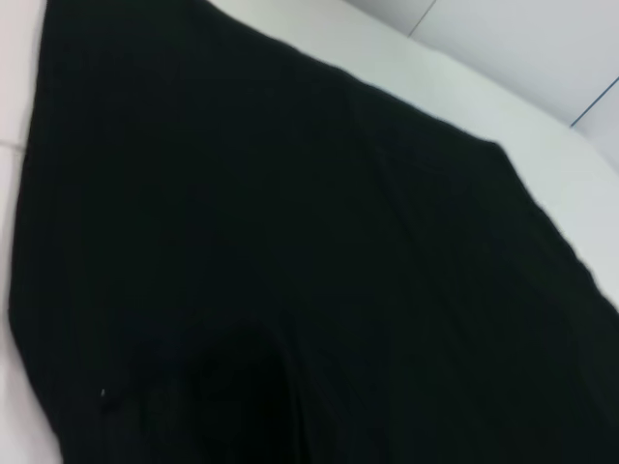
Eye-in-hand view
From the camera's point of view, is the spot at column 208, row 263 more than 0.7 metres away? no
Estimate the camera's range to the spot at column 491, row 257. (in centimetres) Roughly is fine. 47 centimetres
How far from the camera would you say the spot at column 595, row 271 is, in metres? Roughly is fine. 0.58 metres
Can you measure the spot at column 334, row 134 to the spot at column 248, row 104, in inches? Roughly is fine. 3 inches
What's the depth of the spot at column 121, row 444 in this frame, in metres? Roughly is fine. 0.21 metres
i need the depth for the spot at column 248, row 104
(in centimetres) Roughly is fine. 43 centimetres
